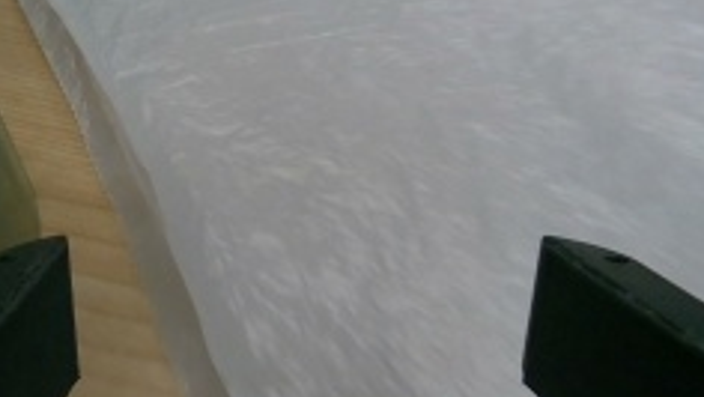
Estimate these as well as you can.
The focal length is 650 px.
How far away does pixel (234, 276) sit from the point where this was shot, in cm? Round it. 16 cm.
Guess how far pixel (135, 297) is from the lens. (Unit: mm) 154 mm.
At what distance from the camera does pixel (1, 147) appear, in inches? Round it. 6 in.
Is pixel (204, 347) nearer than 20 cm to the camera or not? Yes.
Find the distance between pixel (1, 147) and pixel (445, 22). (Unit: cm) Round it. 14 cm.
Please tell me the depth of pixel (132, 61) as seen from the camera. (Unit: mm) 206 mm.
